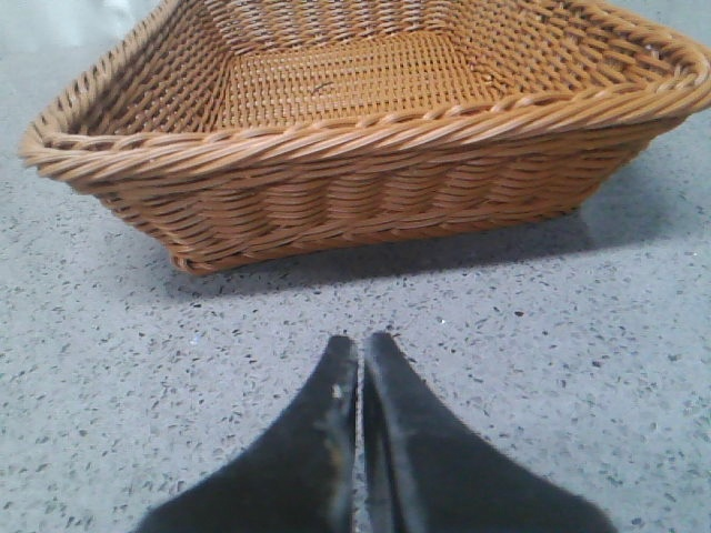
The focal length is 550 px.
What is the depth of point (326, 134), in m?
0.163
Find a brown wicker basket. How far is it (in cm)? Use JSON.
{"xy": [367, 168], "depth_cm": 17.7}
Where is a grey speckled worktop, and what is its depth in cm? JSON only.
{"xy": [579, 368], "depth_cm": 17.2}
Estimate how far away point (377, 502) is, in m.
0.090
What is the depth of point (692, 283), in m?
0.198
